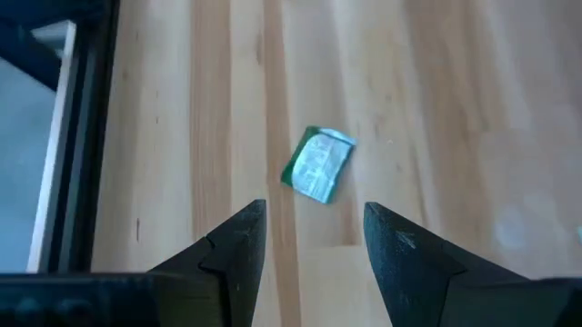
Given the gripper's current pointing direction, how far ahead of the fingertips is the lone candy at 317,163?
Roughly 0.101 m ahead of the tips.
